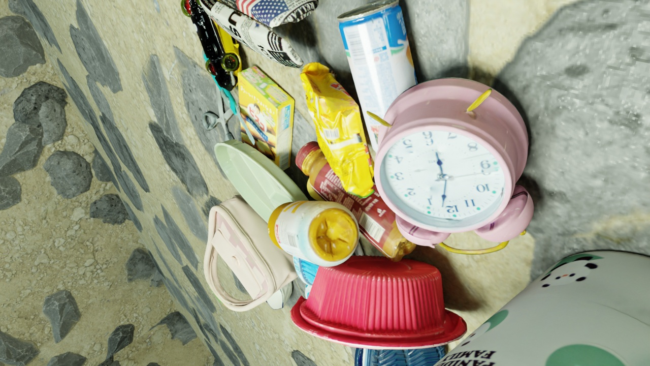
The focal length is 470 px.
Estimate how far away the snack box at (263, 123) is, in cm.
66.1
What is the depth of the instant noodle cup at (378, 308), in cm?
52.0
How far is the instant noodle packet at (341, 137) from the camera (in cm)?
47.5
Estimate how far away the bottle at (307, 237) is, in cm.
55.4
